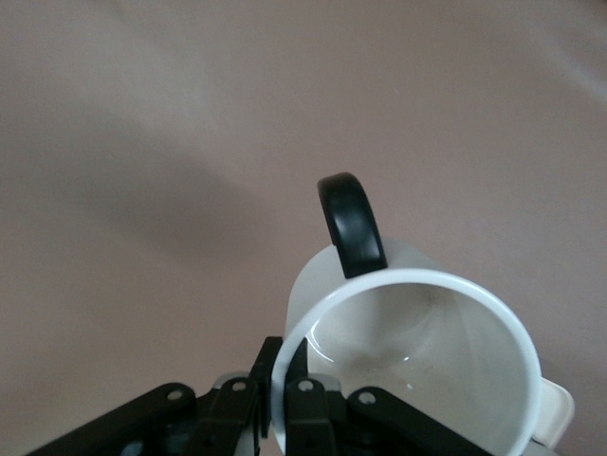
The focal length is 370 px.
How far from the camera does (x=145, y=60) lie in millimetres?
429

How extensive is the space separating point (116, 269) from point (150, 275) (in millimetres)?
43

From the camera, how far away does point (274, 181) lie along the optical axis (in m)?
0.447

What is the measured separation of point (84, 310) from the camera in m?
0.457

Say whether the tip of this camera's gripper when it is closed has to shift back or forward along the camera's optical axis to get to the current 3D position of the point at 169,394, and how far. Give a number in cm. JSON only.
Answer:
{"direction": "back", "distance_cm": 5.4}

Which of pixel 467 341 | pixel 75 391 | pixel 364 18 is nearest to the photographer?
pixel 467 341

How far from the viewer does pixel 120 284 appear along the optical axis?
1.491ft

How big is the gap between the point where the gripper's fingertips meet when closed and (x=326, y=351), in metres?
0.043

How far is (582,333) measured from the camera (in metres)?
0.478

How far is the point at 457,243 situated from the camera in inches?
18.13

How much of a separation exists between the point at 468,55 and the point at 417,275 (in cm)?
42.1

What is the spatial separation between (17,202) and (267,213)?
0.303 meters

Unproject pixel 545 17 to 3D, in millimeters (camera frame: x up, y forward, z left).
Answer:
(256, 435, -286)

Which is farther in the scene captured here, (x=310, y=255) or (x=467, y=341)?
(x=310, y=255)

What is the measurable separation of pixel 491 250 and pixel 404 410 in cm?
41.4

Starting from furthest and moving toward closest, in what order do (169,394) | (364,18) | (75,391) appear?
(75,391) > (364,18) > (169,394)

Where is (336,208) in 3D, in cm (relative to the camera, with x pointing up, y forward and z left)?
(0.8, 12.7, -1.0)

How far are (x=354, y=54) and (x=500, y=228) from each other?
0.279 m

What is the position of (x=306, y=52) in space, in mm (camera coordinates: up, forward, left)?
(212, 433, 0)

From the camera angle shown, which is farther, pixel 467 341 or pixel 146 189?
pixel 146 189

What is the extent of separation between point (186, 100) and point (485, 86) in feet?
1.180

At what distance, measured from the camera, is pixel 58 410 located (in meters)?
0.469

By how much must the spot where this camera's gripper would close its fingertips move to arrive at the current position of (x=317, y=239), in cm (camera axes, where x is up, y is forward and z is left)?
(5.3, 29.1, -2.4)

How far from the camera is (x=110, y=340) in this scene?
46.1cm

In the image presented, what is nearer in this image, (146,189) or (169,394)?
(169,394)

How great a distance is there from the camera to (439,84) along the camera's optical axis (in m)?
0.440

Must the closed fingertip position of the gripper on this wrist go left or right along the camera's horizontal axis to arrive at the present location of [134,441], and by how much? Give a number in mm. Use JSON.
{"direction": "left", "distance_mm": 34}
